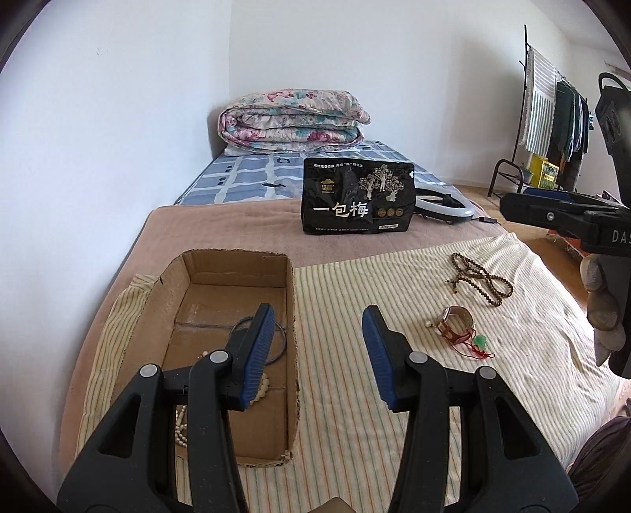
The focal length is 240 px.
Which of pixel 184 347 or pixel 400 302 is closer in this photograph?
pixel 184 347

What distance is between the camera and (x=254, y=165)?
92.4 cm

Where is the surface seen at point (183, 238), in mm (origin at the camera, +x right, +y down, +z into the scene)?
(-279, -23, 457)

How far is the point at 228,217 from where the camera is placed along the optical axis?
532 mm

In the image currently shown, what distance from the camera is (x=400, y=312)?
325 millimetres

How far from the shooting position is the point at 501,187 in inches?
72.28

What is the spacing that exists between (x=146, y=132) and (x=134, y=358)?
542 millimetres

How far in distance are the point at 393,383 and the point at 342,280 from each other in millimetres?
315

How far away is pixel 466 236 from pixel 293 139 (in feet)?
2.95

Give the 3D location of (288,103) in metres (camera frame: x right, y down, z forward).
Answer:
(-0.127, -0.664, 0.964)

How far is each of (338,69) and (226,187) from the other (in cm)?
119.2

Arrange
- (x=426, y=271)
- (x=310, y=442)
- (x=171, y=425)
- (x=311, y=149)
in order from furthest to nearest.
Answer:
(x=311, y=149), (x=426, y=271), (x=310, y=442), (x=171, y=425)

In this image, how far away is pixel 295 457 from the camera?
6.61 inches

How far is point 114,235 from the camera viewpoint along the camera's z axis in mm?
362

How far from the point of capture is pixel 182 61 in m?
0.54

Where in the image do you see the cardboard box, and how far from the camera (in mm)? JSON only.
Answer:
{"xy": [213, 304], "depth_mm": 310}

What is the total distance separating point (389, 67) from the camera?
4.200ft

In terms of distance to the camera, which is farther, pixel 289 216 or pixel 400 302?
pixel 289 216
